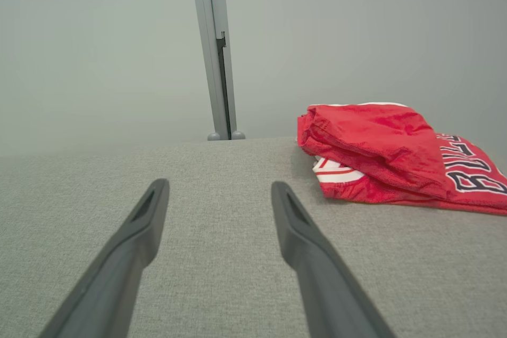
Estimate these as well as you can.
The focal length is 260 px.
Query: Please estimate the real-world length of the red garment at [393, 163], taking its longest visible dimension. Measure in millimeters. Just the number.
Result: 227
